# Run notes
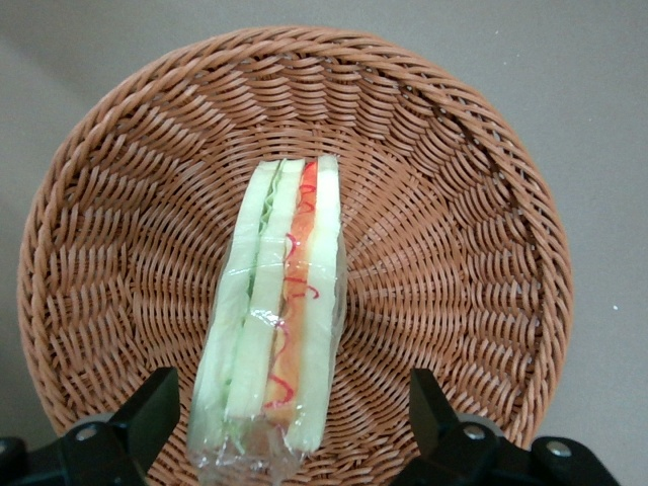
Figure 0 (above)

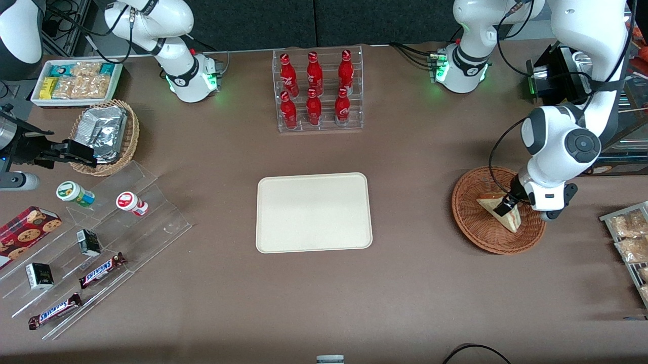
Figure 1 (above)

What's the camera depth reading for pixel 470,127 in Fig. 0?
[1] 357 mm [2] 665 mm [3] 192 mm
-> 3
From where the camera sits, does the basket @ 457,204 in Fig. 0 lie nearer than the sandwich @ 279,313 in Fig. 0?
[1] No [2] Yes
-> 1
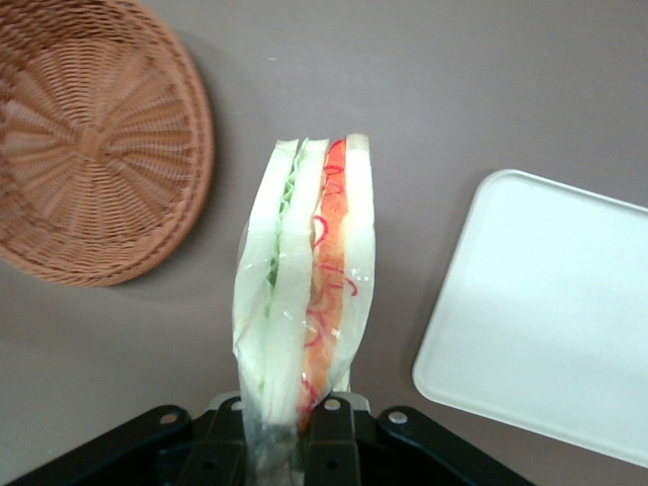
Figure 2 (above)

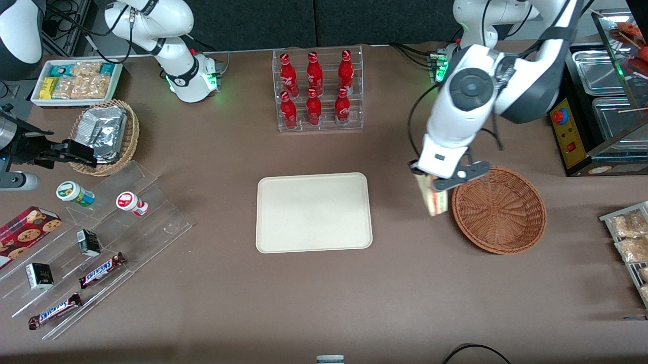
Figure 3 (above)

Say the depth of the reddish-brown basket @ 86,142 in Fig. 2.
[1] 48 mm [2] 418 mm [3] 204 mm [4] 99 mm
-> 2
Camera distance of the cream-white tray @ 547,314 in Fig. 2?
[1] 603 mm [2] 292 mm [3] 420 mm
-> 3
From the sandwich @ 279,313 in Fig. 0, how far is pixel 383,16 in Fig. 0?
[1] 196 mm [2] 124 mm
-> 1
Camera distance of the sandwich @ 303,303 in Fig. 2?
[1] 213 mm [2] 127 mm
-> 2
